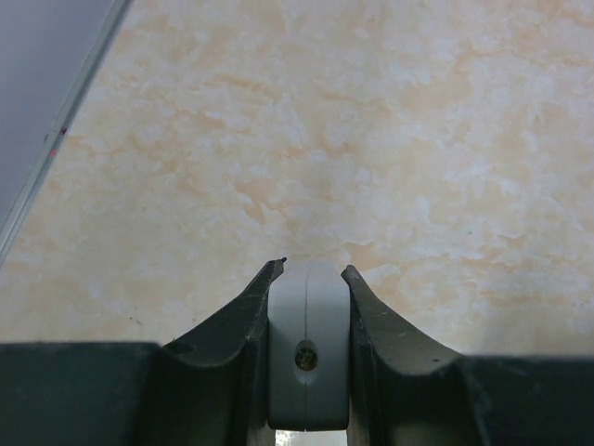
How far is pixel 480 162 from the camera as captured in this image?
15.79 inches

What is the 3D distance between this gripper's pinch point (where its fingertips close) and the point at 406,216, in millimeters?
265

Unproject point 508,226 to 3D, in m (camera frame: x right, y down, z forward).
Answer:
(0.208, 0.003, 0.387)

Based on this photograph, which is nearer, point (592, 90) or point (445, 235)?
point (445, 235)

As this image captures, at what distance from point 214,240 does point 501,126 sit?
1.034 ft

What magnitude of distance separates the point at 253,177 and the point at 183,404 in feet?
1.199

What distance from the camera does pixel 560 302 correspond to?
370 mm

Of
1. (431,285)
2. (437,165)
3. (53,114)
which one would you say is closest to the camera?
(431,285)

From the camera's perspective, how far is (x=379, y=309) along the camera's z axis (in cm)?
10.0

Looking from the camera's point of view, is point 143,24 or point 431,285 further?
point 143,24

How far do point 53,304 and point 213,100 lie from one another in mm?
252

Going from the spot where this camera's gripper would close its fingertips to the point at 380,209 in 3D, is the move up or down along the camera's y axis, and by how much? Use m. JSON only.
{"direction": "up", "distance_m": 0.033}

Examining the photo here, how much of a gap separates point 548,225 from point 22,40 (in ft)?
1.776

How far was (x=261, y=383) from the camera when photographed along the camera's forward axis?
8.7cm

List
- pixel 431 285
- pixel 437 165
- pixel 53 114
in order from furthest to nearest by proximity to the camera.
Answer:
1. pixel 53 114
2. pixel 437 165
3. pixel 431 285

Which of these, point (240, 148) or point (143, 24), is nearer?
point (240, 148)

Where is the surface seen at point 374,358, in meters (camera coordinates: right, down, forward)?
(0.014, 0.024, 0.072)

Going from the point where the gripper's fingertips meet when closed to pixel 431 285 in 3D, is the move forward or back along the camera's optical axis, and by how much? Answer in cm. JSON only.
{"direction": "forward", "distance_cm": 22.8}

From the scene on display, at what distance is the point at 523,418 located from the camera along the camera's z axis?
1.19 inches

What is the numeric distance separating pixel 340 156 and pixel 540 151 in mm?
207

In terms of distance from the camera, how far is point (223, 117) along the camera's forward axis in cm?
41.8

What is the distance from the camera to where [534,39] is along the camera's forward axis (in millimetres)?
429

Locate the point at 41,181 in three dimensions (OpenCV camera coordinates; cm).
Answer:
(-25.9, -4.2, 41.1)

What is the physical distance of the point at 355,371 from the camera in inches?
3.84

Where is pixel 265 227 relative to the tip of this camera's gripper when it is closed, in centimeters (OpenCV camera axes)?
(-3.5, -1.5, 24.4)

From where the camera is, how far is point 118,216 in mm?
398

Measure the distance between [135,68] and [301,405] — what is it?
435mm
